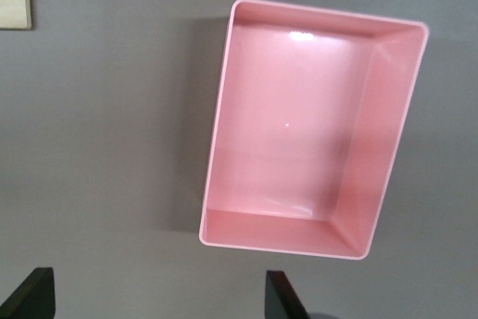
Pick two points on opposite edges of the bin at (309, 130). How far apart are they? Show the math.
Real size ~ 25.1 cm
Edges: (215, 120), (397, 145)
Size in pixels = sqrt((397 - 215)**2 + (145 - 120)**2) = 184 px
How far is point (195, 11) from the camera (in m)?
0.512
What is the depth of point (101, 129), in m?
0.552
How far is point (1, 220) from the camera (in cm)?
58.4
